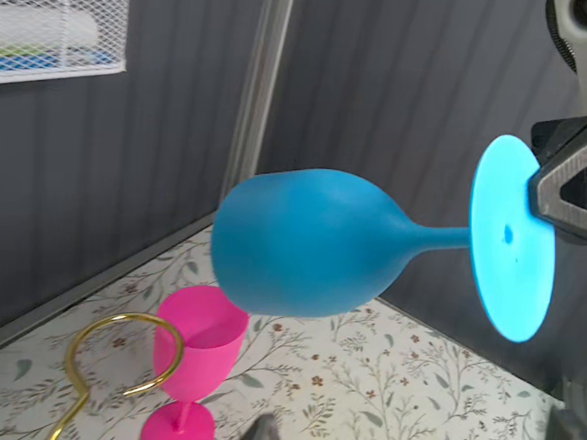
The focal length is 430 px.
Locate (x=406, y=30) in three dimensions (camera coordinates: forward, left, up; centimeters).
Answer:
(66.8, -18.3, 29.0)

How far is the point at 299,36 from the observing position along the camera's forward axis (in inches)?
30.52

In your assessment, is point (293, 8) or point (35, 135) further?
point (293, 8)

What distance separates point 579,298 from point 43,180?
2.593 ft

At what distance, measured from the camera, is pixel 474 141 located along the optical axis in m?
0.666

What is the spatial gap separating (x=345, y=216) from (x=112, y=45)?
12.14 inches

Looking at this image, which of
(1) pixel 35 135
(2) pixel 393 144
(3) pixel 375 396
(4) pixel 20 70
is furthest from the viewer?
(2) pixel 393 144

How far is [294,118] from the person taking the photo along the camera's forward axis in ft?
2.749

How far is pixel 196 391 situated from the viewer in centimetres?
47.9

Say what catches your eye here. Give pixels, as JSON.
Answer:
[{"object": "blue wine glass", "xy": [304, 243]}, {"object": "pink glass", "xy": [196, 349]}]

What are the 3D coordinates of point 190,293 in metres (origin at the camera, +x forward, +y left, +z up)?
(0.500, 0.097, -0.069)

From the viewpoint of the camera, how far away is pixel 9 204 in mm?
586

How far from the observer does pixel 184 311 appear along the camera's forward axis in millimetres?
505

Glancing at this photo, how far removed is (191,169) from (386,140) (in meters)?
0.343

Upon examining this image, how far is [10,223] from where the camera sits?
59.9cm

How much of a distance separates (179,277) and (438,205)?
436 mm

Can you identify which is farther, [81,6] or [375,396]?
[375,396]

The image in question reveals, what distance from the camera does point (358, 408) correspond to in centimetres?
61.5
